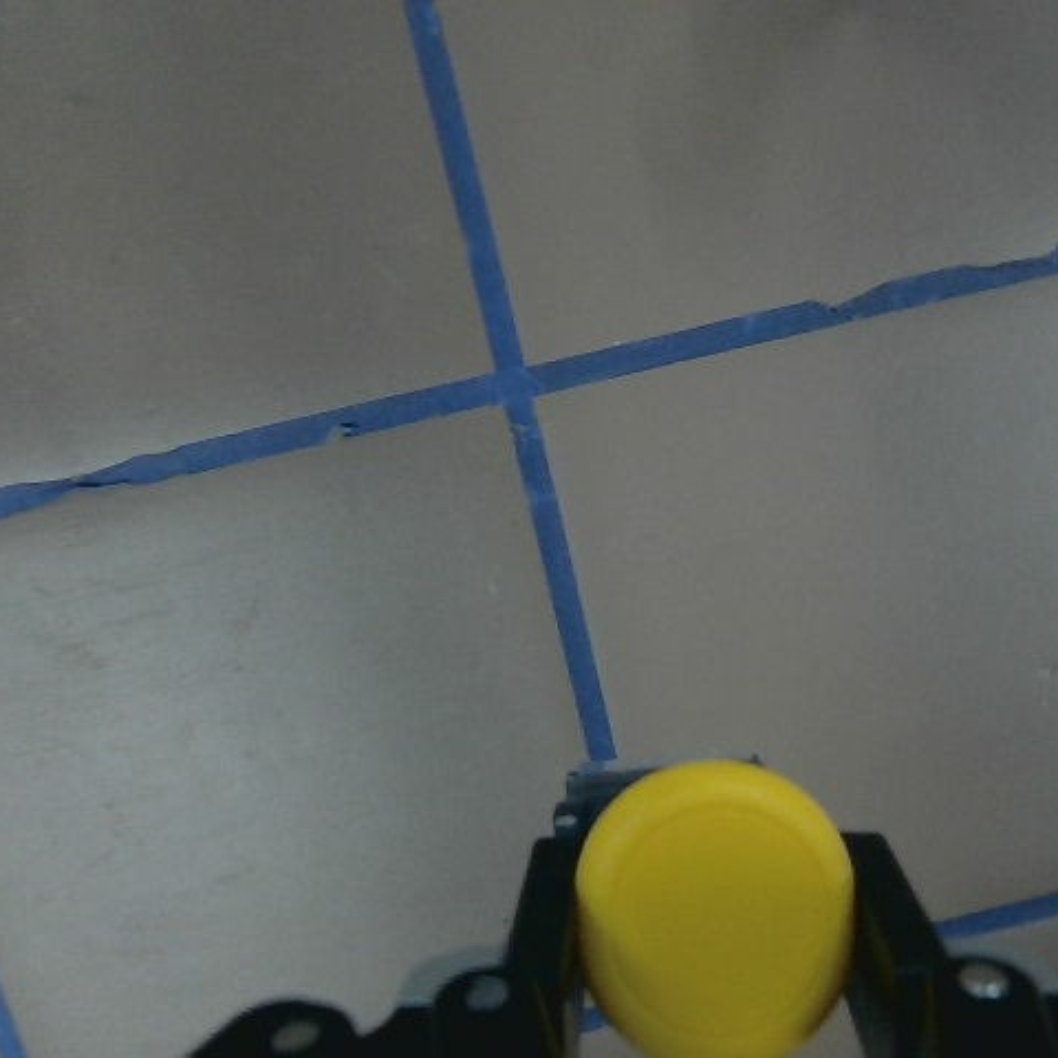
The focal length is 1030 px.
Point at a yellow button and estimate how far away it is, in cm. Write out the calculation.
Location: (717, 882)
Endpoints: (580, 909), (851, 909)
Span in pixels = 851 - 580 = 271 px
Actual span ~ 3.7 cm
Depth = focal length * actual span / span in pixels = 1030 * 3.7 / 271 = 14.1 cm
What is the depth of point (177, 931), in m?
0.373
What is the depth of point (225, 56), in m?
0.313
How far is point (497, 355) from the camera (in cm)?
33.6
